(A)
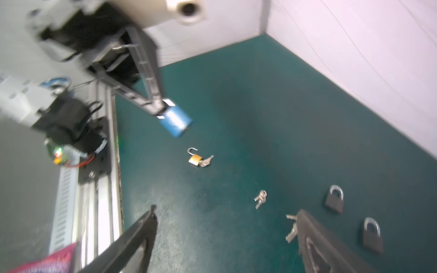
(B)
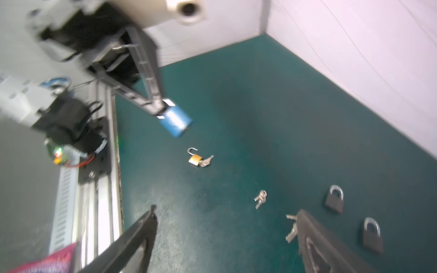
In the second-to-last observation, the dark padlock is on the right.
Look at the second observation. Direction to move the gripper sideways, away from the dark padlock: left.
